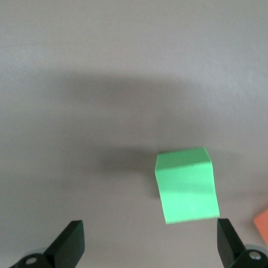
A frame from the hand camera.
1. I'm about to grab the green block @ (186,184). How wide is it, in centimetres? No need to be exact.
6
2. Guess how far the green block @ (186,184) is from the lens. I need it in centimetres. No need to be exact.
24
